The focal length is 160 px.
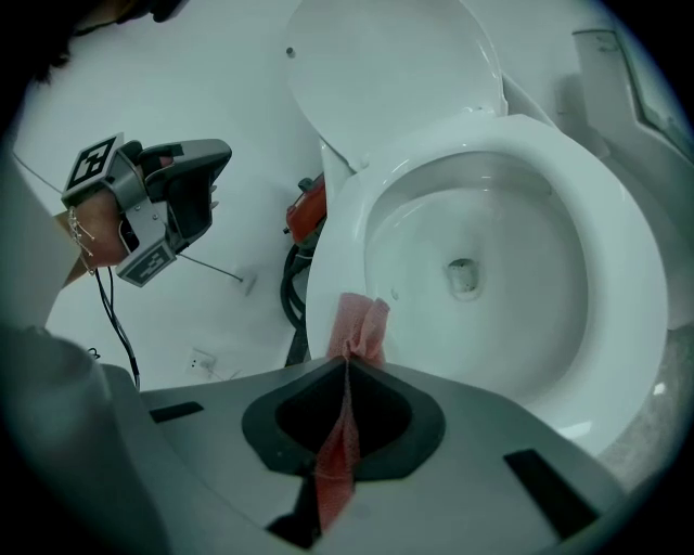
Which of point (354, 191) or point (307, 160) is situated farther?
point (307, 160)

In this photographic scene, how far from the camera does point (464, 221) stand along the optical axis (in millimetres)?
281

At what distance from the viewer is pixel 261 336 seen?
59.4 cm

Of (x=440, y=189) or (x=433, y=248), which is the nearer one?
(x=440, y=189)

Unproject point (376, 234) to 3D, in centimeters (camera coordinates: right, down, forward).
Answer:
(5.5, -8.0, 30.3)

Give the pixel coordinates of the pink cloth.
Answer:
[360, 325]

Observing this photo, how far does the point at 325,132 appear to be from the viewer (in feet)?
0.91

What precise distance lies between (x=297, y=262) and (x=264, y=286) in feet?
0.58

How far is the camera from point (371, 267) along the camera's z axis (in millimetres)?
284

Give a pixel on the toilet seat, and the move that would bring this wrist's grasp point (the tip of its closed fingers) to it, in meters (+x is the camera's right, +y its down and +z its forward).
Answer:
[331,250], offset (-0.015, -0.087, 0.108)

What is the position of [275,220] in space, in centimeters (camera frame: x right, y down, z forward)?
(-34.4, -27.0, 72.5)

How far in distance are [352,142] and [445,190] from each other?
0.689 ft

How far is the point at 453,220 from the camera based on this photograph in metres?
0.29

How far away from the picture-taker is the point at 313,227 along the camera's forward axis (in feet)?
1.70

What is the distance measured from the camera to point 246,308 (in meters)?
0.57

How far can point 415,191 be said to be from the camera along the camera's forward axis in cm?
28.6

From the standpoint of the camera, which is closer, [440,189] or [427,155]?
[427,155]

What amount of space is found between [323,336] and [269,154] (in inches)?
38.41

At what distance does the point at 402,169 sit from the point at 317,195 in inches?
12.89
